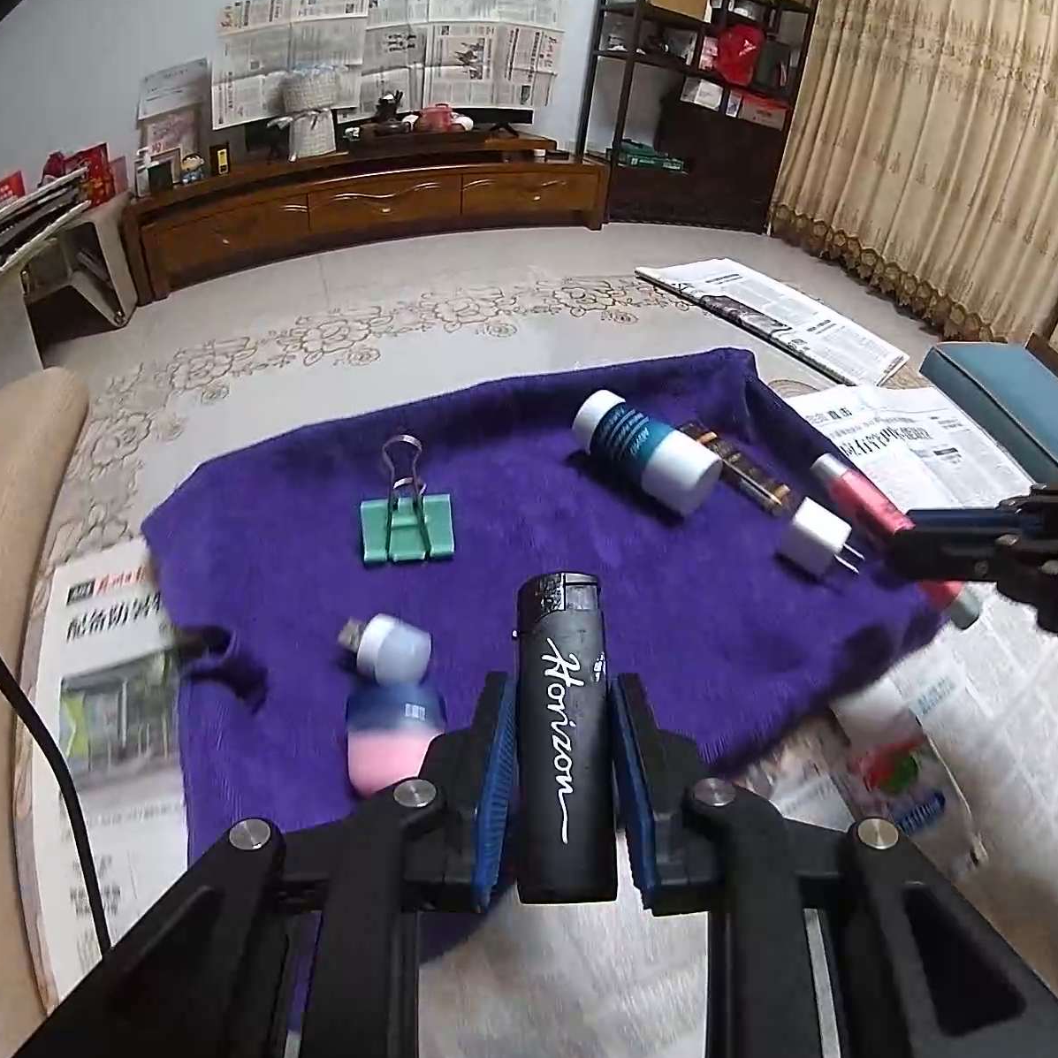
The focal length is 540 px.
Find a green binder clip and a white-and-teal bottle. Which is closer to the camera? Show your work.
Green binder clip: at (407, 530), depth ≈ 23.3 cm
White-and-teal bottle: at (650, 451), depth ≈ 25.9 cm
Compare the depths: 23.3 < 25.9
Closer to the camera: green binder clip
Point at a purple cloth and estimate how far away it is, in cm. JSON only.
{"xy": [482, 468], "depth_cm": 28.2}
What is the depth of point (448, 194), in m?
1.63
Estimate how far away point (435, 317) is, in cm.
40.9
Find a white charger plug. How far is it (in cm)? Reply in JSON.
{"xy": [813, 539], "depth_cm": 24.5}
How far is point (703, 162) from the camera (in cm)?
198.7
